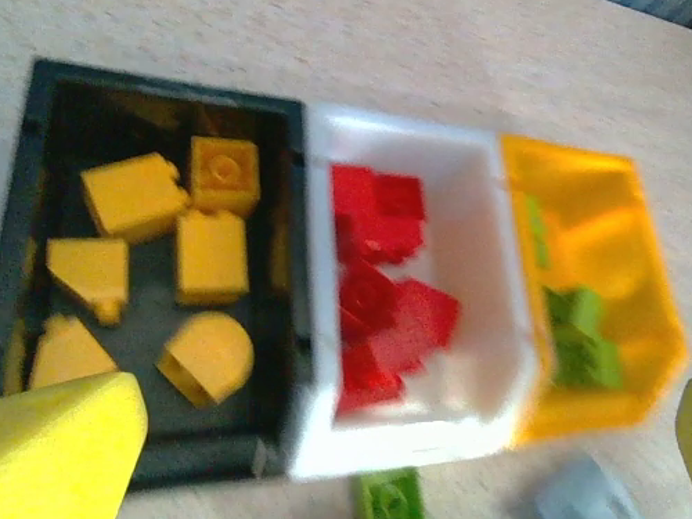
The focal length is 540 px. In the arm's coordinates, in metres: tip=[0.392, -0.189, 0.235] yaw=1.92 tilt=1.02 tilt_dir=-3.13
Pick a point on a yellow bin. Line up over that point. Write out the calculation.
Yellow bin: pixel (602, 248)
Spot straight below the gripper: (219, 440)
Gap right in the image ≈ 0.249 m
Gap up in the image ≈ 0.138 m
Image right, in the arm's axes = (cos(yaw), sin(yaw)) = (cos(1.92), sin(1.92)) = (-0.342, 0.940)
Image up, in the arm's axes = (-sin(yaw), cos(yaw)) = (-0.940, -0.342)
Move = gap right × image right + gap up × image up = 0.249 × (-0.342, 0.940) + 0.138 × (-0.940, -0.342) = (-0.215, 0.187) m
Target = tip + move = (0.392, -0.189) + (-0.215, 0.187) = (0.177, -0.002) m
Length of the move = √((-0.215)² + 0.187²) = 0.285 m
Already lined up (within 0.02 m)? 0.285 ≥ 0.02, so no
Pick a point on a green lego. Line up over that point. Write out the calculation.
Green lego: pixel (390, 503)
Spot straight below the gripper: (219, 440)
Gap right in the image ≈ 0.096 m
Gap up in the image ≈ -0.026 m
Image right, in the arm's axes = (cos(yaw), sin(yaw)) = (cos(1.92), sin(1.92)) = (-0.342, 0.940)
Image up, in the arm's axes = (-sin(yaw), cos(yaw)) = (-0.940, -0.342)
Move = gap right × image right + gap up × image up = 0.096 × (-0.342, 0.940) + (-0.026) × (-0.940, -0.342) = (-0.008, 0.099) m
Target = tip + move = (0.392, -0.189) + (-0.008, 0.099) = (0.384, -0.090) m
Length of the move = √((-0.008)² + 0.099²) = 0.099 m
Already lined up (within 0.02 m)? 0.099 ≥ 0.02, so no
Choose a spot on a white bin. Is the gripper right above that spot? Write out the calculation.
White bin: pixel (458, 165)
Spot straight below the gripper: (219, 440)
Gap right in the image ≈ 0.118 m
Gap up in the image ≈ 0.164 m
Image right, in the arm's axes = (cos(yaw), sin(yaw)) = (cos(1.92), sin(1.92)) = (-0.342, 0.940)
Image up, in the arm's axes = (-sin(yaw), cos(yaw)) = (-0.940, -0.342)
Move = gap right × image right + gap up × image up = 0.118 × (-0.342, 0.940) + 0.164 × (-0.940, -0.342) = (-0.195, 0.055) m
Target = tip + move = (0.392, -0.189) + (-0.195, 0.055) = (0.197, -0.134) m
Length of the move = √((-0.195)² + 0.055²) = 0.203 m
Lined up (within 0.02 m)? 0.203 ≥ 0.02, so no
